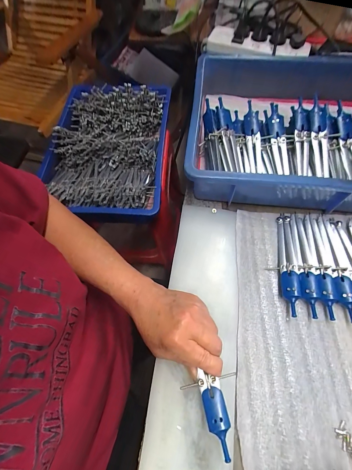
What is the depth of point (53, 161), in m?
0.532
